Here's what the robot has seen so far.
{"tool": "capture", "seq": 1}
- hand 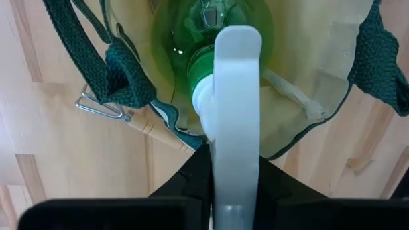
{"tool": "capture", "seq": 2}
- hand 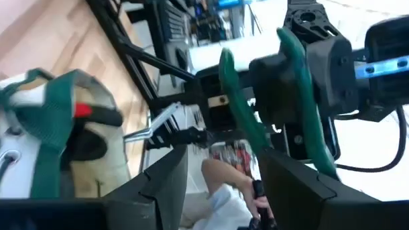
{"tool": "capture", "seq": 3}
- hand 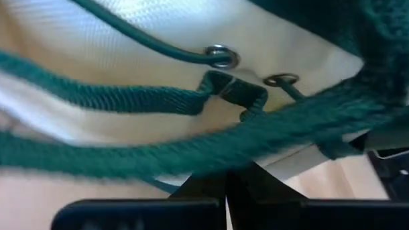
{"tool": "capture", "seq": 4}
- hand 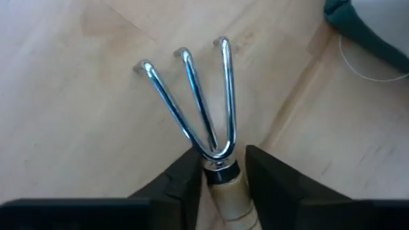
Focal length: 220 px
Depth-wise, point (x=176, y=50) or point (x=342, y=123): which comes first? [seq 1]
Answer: Point (x=176, y=50)
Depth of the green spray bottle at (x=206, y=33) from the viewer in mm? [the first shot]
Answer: 133 mm
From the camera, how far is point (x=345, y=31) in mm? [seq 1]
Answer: 102 mm
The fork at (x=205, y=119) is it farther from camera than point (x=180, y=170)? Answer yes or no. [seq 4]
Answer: Yes
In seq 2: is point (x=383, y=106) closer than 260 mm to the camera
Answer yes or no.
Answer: Yes
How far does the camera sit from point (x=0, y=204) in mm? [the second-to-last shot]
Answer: 109 mm
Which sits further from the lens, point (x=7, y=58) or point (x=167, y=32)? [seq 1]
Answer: Point (x=7, y=58)
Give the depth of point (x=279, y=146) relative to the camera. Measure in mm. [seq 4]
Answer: 112 mm
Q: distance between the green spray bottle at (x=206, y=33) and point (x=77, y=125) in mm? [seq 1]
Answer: 206 mm
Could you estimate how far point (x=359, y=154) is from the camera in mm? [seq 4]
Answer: 121 mm
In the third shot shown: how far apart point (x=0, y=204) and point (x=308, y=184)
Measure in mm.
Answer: 228 mm
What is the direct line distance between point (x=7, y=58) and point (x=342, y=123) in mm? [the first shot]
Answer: 388 mm
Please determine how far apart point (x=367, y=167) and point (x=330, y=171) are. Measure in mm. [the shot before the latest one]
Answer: 75 mm
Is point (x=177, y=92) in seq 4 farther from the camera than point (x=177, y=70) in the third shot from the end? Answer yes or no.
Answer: No
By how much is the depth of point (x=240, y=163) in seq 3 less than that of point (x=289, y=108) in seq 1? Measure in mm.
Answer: 48 mm
